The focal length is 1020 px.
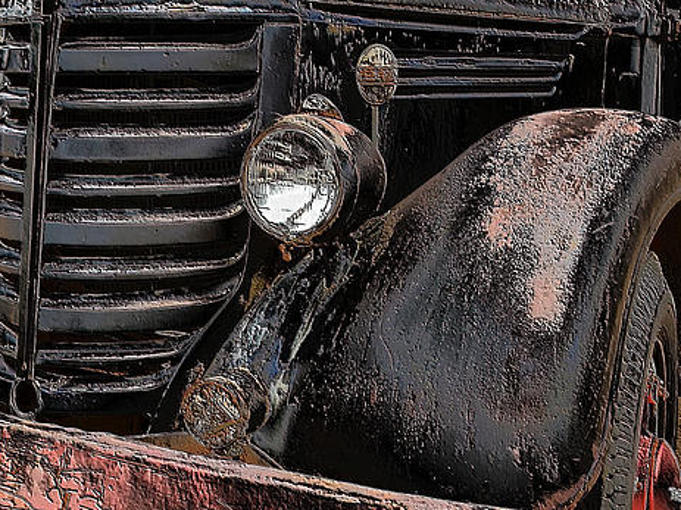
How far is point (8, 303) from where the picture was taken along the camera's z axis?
83.9 inches

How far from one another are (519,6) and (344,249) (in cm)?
90

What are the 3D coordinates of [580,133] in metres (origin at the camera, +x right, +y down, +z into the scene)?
(0.50, -0.26, 2.11)

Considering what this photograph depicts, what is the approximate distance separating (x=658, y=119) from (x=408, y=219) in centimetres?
66

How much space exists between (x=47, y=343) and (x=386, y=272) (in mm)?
681

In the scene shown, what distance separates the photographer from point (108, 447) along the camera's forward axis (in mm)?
1761

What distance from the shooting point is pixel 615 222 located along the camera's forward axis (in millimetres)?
1875

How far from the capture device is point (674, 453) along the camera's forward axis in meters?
2.28

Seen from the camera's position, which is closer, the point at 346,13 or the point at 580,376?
the point at 580,376

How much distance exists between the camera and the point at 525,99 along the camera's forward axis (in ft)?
8.77

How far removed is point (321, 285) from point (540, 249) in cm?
43

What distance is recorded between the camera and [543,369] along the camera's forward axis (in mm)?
1701

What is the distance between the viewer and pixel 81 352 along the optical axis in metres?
2.04

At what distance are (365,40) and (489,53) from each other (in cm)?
49

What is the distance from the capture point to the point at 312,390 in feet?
6.12

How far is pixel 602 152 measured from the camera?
203cm

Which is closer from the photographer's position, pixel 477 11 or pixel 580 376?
pixel 580 376

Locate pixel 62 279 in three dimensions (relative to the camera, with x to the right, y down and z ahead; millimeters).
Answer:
(-534, 47, 2030)

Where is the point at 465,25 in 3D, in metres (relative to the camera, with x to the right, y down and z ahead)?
(0.30, -0.55, 2.42)

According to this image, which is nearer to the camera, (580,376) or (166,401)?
(580,376)

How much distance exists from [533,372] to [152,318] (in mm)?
753
